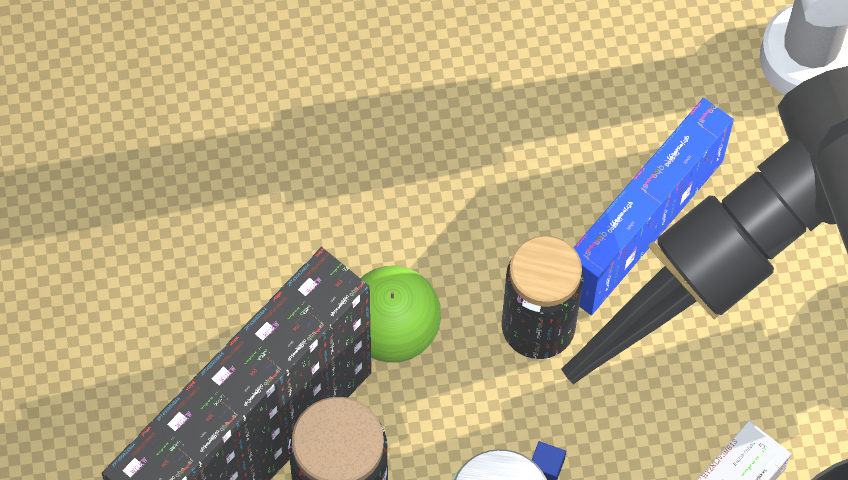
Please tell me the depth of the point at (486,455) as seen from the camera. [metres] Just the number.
2.25
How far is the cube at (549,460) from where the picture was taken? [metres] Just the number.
2.37
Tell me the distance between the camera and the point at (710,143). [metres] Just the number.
2.42
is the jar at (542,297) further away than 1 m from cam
Yes.
